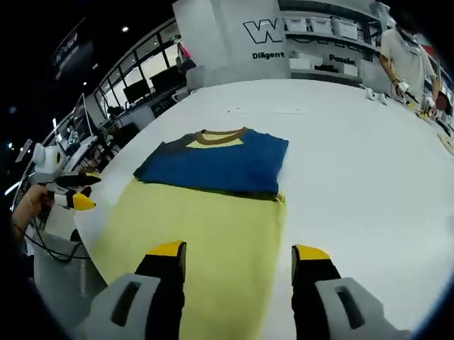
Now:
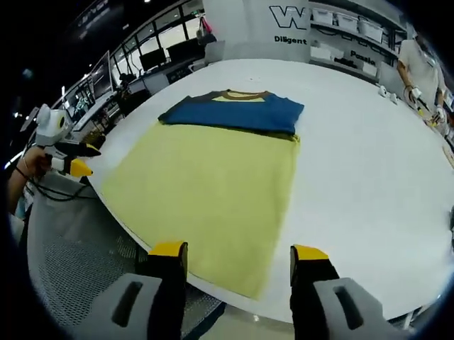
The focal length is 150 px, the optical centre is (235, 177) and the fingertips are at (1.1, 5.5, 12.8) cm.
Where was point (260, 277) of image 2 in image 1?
out of view
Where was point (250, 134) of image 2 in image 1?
[229, 197]
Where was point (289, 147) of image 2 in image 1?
[273, 212]
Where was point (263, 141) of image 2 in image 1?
[242, 207]
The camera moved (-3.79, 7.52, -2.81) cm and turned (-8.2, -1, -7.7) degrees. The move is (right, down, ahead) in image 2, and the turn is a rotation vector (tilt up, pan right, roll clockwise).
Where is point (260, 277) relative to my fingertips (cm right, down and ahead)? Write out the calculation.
Match in image 1: out of view, so can't triangulate
Estimated depth ≈ 12.8 cm
Right of the camera ≈ 2.6 cm
Down from the camera ≈ 10.3 cm
From the fingertips = (right, down, depth) - fingertips = (2.6, 10.3, 12.8) - (1.1, 5.5, 12.8) = (1.5, 4.8, 0.0) cm
If I closed now, would that point be between the fingertips? no
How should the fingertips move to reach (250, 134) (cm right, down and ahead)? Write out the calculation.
Match in image 1: (229, 197)
Lens distortion: small
Corrected for the turn = (229, 197) rotated by (8.2, 1, 7.7) degrees = (230, 175)
Shift in y = 175 - 134 = 41 px
Pixels from centre = 175 - 177 = -2 px
Depth = (focal length × move down - pixels from centre × move ahead) / shift = (150 × 7.52 - (-2) × (-2.81)) / 41 = (1128 - 5.62) / 41 = 1122.38 / 41 = 27.4 cm
Right of the camera ≈ 2.9 cm
Down from the camera ≈ -8.0 cm
From the fingertips = (right, down, depth) - fingertips = (2.9, -8.0, 27.4) - (1.1, 5.5, 12.8) = (1.8, -13.5, 14.6) cm
If I closed now, would that point be between the fingertips? no
